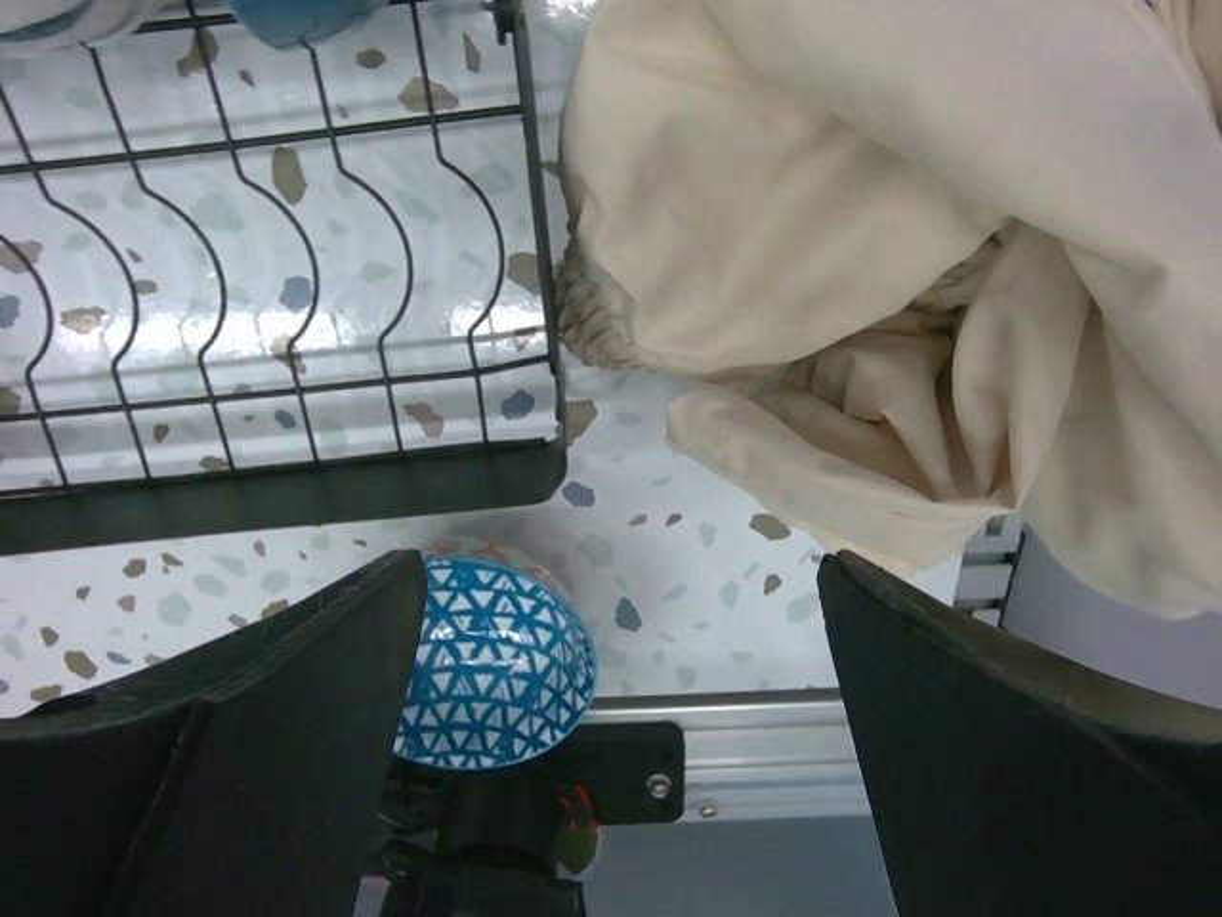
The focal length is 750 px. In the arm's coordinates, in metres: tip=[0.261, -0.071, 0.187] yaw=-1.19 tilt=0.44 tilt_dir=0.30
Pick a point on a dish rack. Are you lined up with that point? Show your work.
Dish rack: pixel (277, 304)
Going straight down, the gripper lands at: (607, 354)
Gap right in the picture ≈ -0.133 m
Gap up in the picture ≈ 0.012 m
Picture right, in the arm's axes = (cos(yaw), sin(yaw)) = (cos(-1.19), sin(-1.19)) = (0.372, -0.928)
Picture up, in the arm's axes = (-sin(yaw), cos(yaw)) = (0.928, 0.372)
Move = gap right × picture right + gap up × picture up = -0.133 × (0.372, -0.928) + 0.012 × (0.928, 0.372) = (-0.038, 0.128) m
Goal = tip + move = (0.261, -0.071) + (-0.038, 0.128) = (0.223, 0.057) m
Length of the move = √((-0.038)² + 0.128²) = 0.134 m
Lined up (within 0.02 m)? 0.134 ≥ 0.02, so no
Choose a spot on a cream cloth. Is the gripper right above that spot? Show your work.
Cream cloth: pixel (927, 214)
Going straight down, the gripper lands at: (607, 354)
Gap right in the picture ≈ 0.094 m
Gap up in the picture ≈ 0.055 m
Picture right, in the arm's axes = (cos(yaw), sin(yaw)) = (cos(-1.19), sin(-1.19)) = (0.372, -0.928)
Picture up, in the arm's axes = (-sin(yaw), cos(yaw)) = (0.928, 0.372)
Move = gap right × picture right + gap up × picture up = 0.094 × (0.372, -0.928) + 0.055 × (0.928, 0.372) = (0.086, -0.067) m
Goal = tip + move = (0.261, -0.071) + (0.086, -0.067) = (0.347, -0.138) m
Length of the move = √(0.086² + (-0.067)²) = 0.109 m
Lined up (within 0.02 m)? 0.109 ≥ 0.02, so no
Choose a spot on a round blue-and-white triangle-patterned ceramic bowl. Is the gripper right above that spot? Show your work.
Round blue-and-white triangle-patterned ceramic bowl: pixel (503, 679)
Going straight down, the gripper lands at: (607, 354)
Gap right in the picture ≈ -0.053 m
Gap up in the picture ≈ -0.170 m
Picture right, in the arm's axes = (cos(yaw), sin(yaw)) = (cos(-1.19), sin(-1.19)) = (0.372, -0.928)
Picture up, in the arm's axes = (-sin(yaw), cos(yaw)) = (0.928, 0.372)
Move = gap right × picture right + gap up × picture up = -0.053 × (0.372, -0.928) + (-0.170) × (0.928, 0.372) = (-0.177, -0.014) m
Goal = tip + move = (0.261, -0.071) + (-0.177, -0.014) = (0.084, -0.085) m
Length of the move = √((-0.177)² + (-0.014)²) = 0.178 m
Lined up (within 0.02 m)? 0.178 ≥ 0.02, so no
